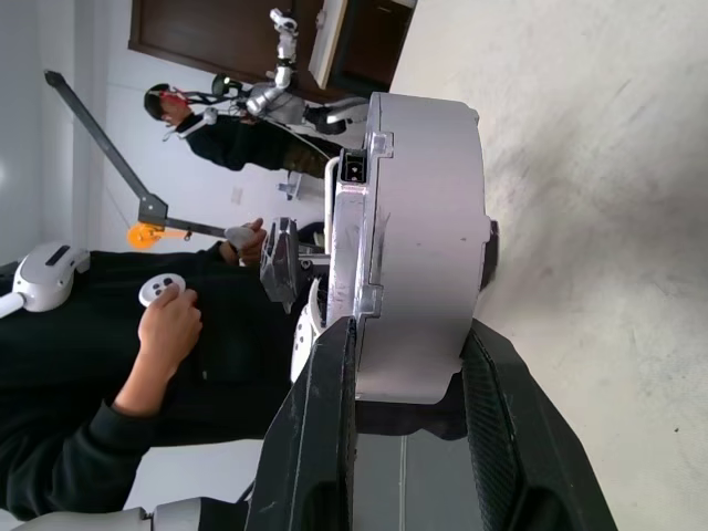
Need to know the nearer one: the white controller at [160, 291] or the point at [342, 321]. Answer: the point at [342, 321]
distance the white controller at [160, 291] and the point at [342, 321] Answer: 660 millimeters
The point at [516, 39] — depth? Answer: 325 millimeters
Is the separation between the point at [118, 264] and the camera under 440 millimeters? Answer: no
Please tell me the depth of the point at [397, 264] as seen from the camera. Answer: 87 millimeters
